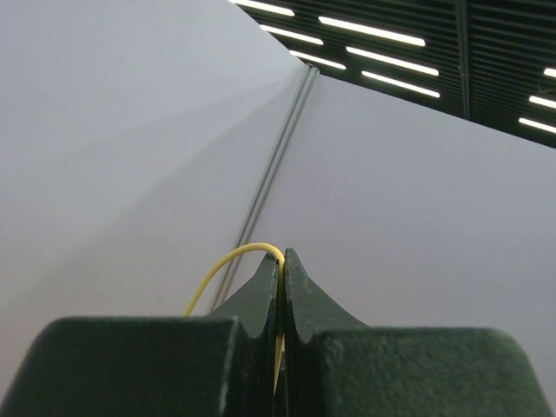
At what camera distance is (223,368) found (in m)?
0.032

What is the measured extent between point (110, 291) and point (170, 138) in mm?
342

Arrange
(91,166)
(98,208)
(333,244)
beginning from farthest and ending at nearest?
(333,244) > (98,208) > (91,166)

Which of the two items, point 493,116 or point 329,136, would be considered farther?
point 493,116

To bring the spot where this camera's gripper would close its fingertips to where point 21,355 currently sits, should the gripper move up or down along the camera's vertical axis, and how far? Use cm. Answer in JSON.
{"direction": "down", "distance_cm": 23.6}

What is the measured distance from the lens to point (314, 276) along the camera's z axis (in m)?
0.938

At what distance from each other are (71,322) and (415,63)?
4.100 m

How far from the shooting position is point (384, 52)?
362.1cm

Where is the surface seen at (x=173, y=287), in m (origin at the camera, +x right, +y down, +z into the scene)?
(-0.286, 0.199, 0.875)

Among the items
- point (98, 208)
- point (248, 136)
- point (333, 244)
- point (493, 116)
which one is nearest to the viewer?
point (98, 208)

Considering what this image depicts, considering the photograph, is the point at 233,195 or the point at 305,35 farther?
the point at 305,35

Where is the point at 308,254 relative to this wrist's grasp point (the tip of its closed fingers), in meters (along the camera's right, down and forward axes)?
(0.070, 0.099, 0.797)

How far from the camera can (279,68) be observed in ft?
2.739

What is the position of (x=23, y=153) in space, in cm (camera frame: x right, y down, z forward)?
(-35.7, -7.9, 45.8)

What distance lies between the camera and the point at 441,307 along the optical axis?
0.795 meters

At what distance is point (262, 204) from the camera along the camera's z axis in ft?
3.324

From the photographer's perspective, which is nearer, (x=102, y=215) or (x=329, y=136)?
(x=102, y=215)

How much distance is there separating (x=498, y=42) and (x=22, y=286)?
135.44 inches

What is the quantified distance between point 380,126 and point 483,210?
31.4 centimetres

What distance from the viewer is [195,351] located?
0.032m

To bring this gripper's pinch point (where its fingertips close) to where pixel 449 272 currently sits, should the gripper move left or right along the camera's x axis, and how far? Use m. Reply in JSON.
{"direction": "right", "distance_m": 0.389}

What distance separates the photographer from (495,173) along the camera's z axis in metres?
0.749

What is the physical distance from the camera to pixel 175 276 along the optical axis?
0.861 m

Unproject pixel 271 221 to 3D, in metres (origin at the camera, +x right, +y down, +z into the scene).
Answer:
(-0.037, 0.030, 1.002)

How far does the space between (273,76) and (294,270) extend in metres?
0.794

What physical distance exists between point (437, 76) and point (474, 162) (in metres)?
3.320

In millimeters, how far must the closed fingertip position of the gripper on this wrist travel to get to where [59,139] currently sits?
487
